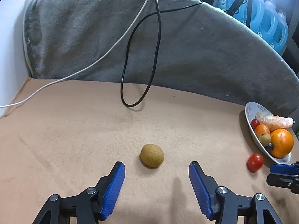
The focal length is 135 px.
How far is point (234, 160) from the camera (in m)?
0.190
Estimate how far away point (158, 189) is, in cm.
13.7
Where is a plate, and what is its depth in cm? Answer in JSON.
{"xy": [251, 109], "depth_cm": 26.8}
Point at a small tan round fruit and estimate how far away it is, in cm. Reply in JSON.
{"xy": [152, 158], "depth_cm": 14.1}
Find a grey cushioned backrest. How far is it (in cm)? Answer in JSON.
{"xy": [138, 38], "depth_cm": 18.1}
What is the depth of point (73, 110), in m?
0.171
